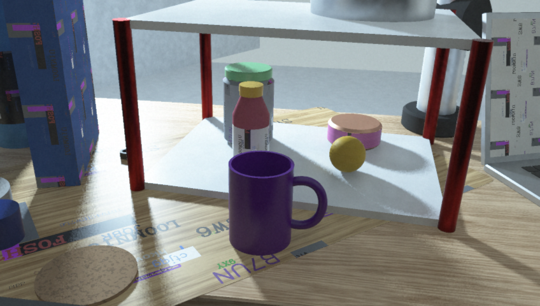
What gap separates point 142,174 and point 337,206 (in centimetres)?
25.1

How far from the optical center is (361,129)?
722 mm

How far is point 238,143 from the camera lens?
607mm

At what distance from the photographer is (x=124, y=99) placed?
571 mm

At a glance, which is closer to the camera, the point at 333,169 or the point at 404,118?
the point at 333,169

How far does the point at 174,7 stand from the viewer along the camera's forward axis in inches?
25.82

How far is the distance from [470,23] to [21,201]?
2.284 ft

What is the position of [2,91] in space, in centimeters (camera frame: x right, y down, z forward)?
(-39.4, -9.1, 70.3)

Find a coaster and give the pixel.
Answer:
(86, 276)

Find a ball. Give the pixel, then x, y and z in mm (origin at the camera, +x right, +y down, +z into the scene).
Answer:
(347, 154), at (103, 2, 634)

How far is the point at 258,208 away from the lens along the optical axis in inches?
18.68

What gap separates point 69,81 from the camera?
0.601 meters

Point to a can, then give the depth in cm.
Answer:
(356,129), 72.4 cm

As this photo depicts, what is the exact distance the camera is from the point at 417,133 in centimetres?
83.8

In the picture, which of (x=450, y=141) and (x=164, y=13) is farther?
(x=450, y=141)

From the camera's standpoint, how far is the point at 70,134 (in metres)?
0.601

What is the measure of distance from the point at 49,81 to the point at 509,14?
0.623 metres

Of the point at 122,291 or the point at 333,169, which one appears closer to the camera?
the point at 122,291

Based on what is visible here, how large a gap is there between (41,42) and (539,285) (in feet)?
1.942

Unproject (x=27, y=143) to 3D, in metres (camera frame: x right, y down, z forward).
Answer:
(-0.377, -0.015, 0.743)

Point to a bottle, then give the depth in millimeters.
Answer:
[250, 120], 590 millimeters
